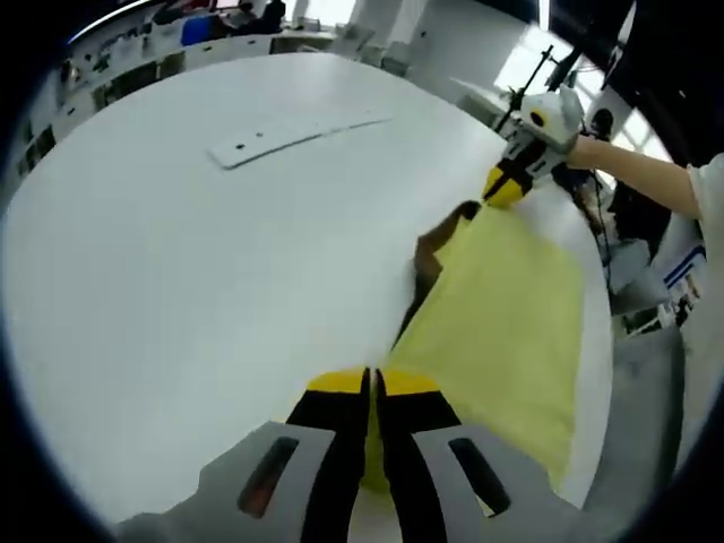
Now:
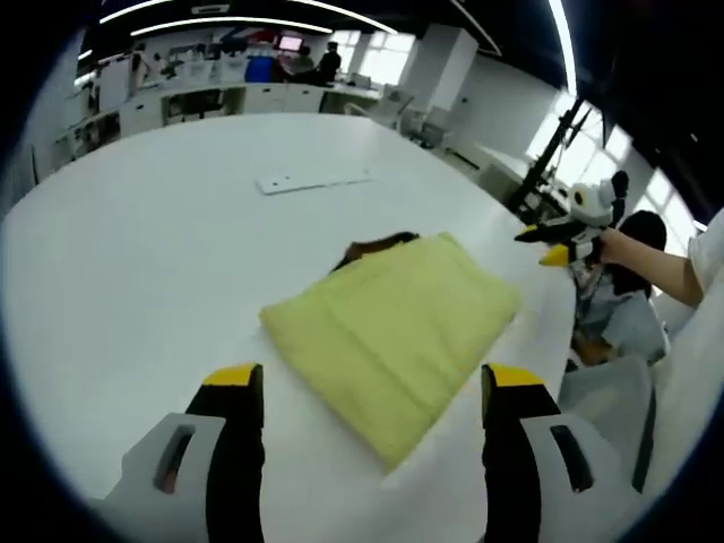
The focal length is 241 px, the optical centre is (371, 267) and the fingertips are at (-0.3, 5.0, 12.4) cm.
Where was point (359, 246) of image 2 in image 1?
[424, 241]
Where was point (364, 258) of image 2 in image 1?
[444, 262]
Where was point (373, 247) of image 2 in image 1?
[439, 237]
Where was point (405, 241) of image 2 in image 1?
[468, 218]
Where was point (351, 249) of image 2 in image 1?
[419, 250]
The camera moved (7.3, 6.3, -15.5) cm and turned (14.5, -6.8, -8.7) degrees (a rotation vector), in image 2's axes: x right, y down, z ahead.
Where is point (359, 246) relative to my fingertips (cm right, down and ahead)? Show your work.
In image 1: (424, 241)
Lens distortion: small
Corrected for the turn = (424, 241) rotated by (-14.5, 6.8, 8.7) degrees = (454, 313)
Disparity in x = 454 − 359 = 95 px
Pixels from centre = 454 − 371 = 83 px
Depth = (focal length × move right − pixels from centre × move ahead) ÷ disparity = (241 × 7.3 − 83 × (-15.5)) ÷ 95 = (1759.3 − (-1286.5)) ÷ 95 = 3045.8 ÷ 95 = 32.1 cm
Right of the camera = (x − centre x) × depth ÷ focal length = (359 − 371) × 32.1 ÷ 241 = -1.6 cm
Down from the camera = (y − centre y) × depth ÷ focal length = (246 − 267) × 32.1 ÷ 241 = -2.8 cm
From the fingertips = (right, down, depth) − fingertips = (-1.6, -2.8, 32.1) − (-0.3, 5.0, 12.4) = (-1.3, -7.8, 19.7) cm
Between the fingers? no
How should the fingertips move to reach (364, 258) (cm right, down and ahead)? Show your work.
In image 1: (444, 262)
Lens distortion: small
Corrected for the turn = (444, 262) rotated by (-14.5, 6.8, 8.7) degrees = (475, 340)
Disparity in x = 475 − 364 = 111 px
Pixels from centre = 475 − 371 = 104 px
Depth = (focal length × move right − pixels from centre × move ahead) ÷ disparity = (241 × 7.3 − 104 × (-15.5)) ÷ 111 = (1759.3 − (-1612)) ÷ 111 = 3371.3 ÷ 111 = 30.4 cm
Right of the camera = (x − centre x) × depth ÷ focal length = (364 − 371) × 30.4 ÷ 241 = -0.9 cm
Down from the camera = (y − centre y) × depth ÷ focal length = (258 − 267) × 30.4 ÷ 241 = -1.1 cm
From the fingertips = (right, down, depth) − fingertips = (-0.9, -1.1, 30.4) − (-0.3, 5.0, 12.4) = (-0.6, -6.1, 18.0) cm
Between the fingers? no
